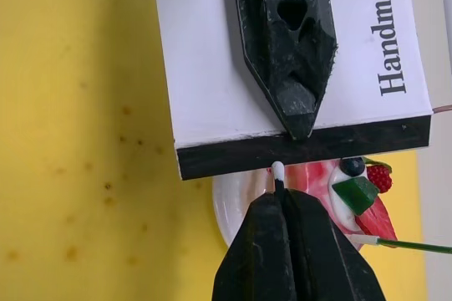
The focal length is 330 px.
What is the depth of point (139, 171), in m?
0.19
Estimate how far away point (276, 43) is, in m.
0.11
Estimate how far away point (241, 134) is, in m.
0.12
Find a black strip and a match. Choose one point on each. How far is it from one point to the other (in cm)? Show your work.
Black strip: pixel (304, 146), depth ≈ 12.1 cm
Match: pixel (278, 174), depth ≈ 11.0 cm
Offset across the image ≈ 1.4 cm
Depth offset = 12.1 - 11.0 = 1.1 cm
Straight-line distance = √(offset across the image² + depth offset²) = √(1.4² + 1.1²) = 1.8 cm
